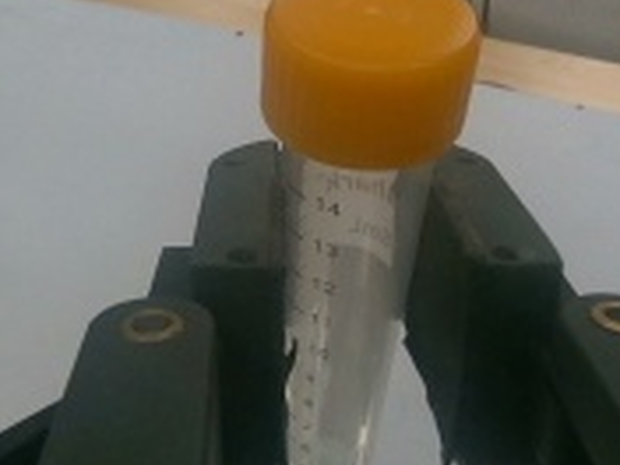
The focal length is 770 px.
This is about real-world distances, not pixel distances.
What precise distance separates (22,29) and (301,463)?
413mm

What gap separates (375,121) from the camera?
0.06m

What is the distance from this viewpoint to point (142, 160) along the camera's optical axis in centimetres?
36.3

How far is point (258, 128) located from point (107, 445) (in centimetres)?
33.9

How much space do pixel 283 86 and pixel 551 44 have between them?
81.82 inches

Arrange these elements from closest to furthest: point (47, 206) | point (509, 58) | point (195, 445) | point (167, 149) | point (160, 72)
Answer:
point (195, 445), point (47, 206), point (167, 149), point (160, 72), point (509, 58)

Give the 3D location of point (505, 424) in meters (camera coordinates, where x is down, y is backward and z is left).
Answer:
(0.020, -0.081, -0.020)

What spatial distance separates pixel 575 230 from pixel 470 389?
282 mm

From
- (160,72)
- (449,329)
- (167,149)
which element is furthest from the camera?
(160,72)

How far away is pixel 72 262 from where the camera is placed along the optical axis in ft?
1.01

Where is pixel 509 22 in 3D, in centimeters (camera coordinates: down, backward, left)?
(-56.7, -207.2, -53.6)

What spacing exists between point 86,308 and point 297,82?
9.64 inches

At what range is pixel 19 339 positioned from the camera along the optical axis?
0.28m

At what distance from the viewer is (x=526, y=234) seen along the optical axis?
80 millimetres

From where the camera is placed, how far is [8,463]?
0.218 ft

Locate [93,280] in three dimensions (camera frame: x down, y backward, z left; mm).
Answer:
(19, -301, 86)

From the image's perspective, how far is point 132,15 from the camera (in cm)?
47.6

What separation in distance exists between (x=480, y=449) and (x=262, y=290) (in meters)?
0.03

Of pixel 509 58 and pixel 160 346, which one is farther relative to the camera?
pixel 509 58

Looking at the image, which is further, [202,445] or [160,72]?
[160,72]

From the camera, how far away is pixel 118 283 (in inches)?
11.82

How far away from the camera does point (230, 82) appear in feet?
1.38
